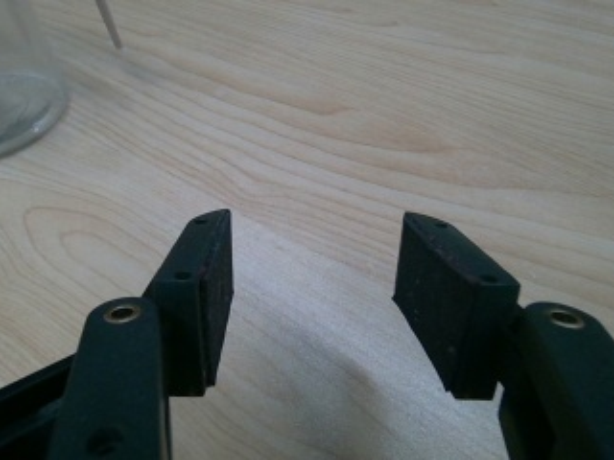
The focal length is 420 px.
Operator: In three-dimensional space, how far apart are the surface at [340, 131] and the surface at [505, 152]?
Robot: Approximately 2.9 inches
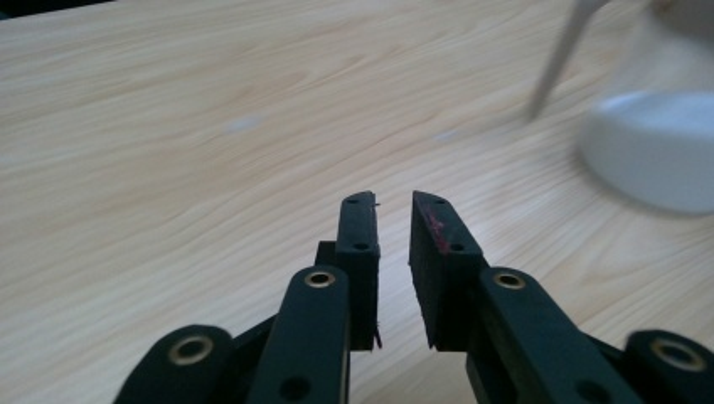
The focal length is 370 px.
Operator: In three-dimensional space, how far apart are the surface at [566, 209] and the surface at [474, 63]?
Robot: Approximately 5.9 inches
